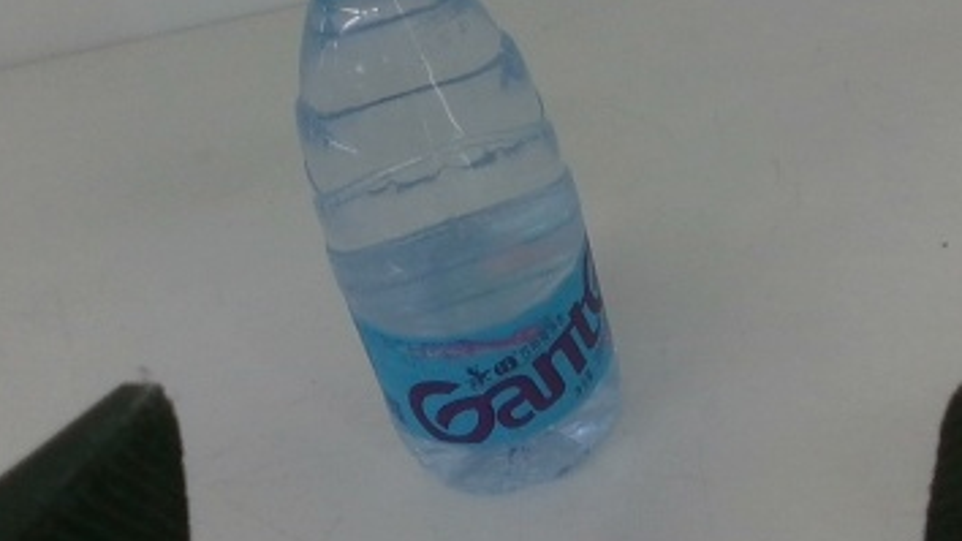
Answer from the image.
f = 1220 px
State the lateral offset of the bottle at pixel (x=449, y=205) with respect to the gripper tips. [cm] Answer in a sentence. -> Taken left-right from the claw, the bottle at pixel (x=449, y=205) is located 1.6 cm to the left.
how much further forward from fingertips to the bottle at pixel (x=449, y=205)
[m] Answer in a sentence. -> The along-axis distance from the fingertips to the bottle at pixel (x=449, y=205) works out to 0.161 m.
